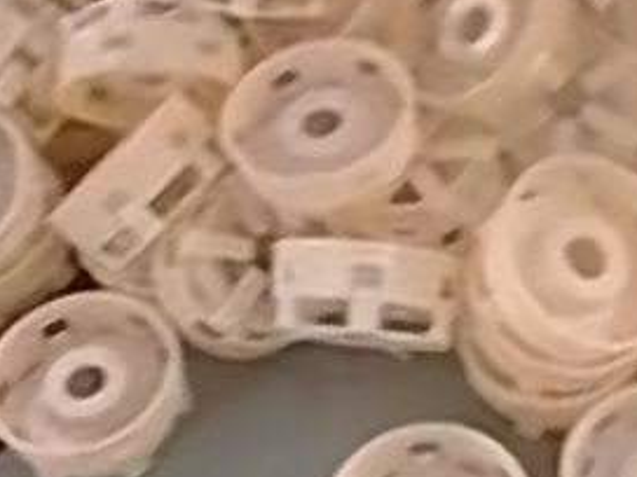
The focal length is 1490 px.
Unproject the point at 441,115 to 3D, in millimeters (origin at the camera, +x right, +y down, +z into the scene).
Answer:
(45, -45, 545)

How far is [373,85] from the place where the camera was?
21.66 inches

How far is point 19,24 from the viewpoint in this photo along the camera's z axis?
1.912ft

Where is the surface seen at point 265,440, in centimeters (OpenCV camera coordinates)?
(-1.9, 7.4, 55.1)

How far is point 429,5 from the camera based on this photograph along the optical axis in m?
0.561

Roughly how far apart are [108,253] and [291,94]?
0.087m

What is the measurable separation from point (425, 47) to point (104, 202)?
13.0cm

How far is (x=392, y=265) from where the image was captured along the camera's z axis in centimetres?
49.6

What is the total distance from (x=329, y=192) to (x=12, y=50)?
141 millimetres

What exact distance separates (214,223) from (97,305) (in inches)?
2.22

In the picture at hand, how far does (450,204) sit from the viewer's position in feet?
1.755

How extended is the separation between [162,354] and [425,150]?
0.119m

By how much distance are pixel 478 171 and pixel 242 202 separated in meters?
0.086

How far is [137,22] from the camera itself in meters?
0.539

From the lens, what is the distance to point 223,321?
0.542m

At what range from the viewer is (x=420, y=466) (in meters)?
0.521

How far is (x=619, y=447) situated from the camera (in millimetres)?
515

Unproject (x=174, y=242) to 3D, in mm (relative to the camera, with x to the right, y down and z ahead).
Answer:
(-50, 1, 538)
